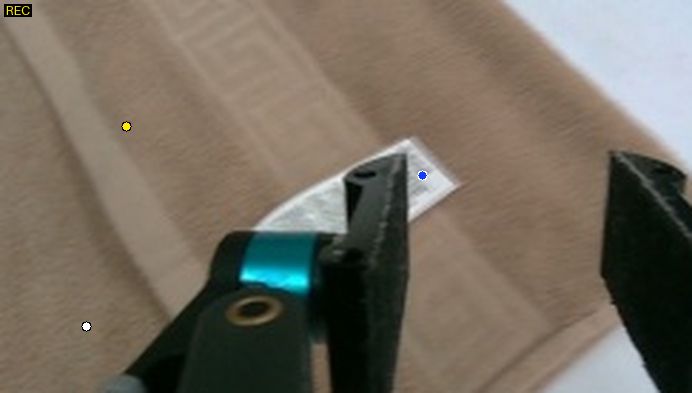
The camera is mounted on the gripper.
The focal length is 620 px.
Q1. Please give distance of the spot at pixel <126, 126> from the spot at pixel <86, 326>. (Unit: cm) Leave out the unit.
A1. 8.4

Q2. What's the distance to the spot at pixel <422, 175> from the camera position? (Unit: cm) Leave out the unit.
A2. 24.1

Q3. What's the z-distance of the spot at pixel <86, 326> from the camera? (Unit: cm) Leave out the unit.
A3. 23.6

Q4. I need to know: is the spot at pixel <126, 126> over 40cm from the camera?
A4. No.

